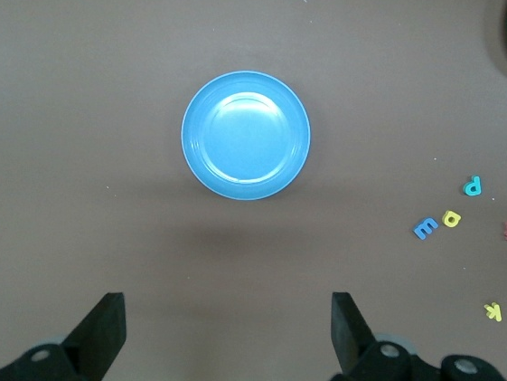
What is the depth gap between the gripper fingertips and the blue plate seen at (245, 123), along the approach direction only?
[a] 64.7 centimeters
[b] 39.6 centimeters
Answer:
[b] 39.6 centimeters
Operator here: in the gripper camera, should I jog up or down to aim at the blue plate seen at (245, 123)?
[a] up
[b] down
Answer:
[a] up
